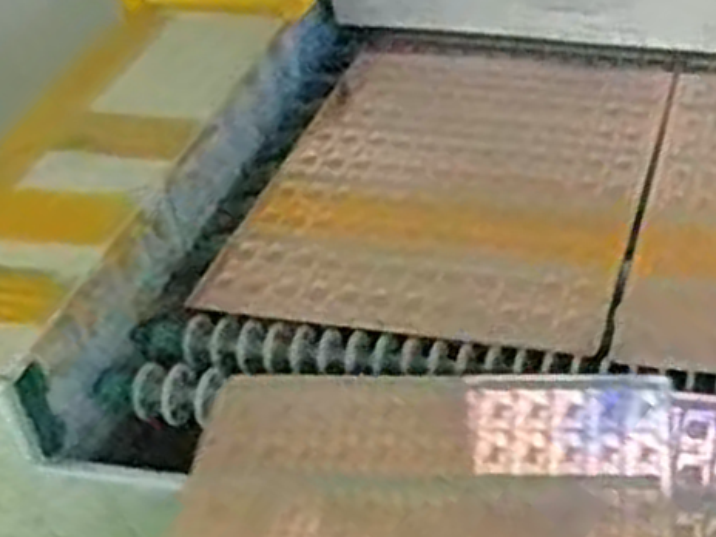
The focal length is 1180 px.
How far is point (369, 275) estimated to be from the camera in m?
0.907

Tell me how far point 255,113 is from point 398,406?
38.2 cm

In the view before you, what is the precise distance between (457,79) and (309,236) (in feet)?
0.923

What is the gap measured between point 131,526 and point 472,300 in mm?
282

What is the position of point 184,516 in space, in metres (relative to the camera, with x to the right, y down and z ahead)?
(-0.109, 0.160, 0.786)

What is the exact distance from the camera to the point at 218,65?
111.1 cm

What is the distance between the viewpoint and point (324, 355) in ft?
2.813

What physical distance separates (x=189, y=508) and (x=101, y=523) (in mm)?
78

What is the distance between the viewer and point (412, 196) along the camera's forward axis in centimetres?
98.8

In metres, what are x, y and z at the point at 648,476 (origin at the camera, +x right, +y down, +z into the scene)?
(0.182, 0.130, 0.721)

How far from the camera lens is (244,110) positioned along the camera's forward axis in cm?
107.7

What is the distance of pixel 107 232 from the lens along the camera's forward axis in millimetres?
892

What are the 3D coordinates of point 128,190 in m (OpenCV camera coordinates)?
(-0.160, -0.054, 0.915)

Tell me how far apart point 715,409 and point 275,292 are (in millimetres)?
339

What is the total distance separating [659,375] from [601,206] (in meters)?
0.209

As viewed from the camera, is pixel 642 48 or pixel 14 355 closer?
pixel 14 355

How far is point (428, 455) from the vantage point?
765mm

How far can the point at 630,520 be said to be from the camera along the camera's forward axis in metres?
0.699

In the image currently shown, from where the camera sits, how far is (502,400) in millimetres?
794
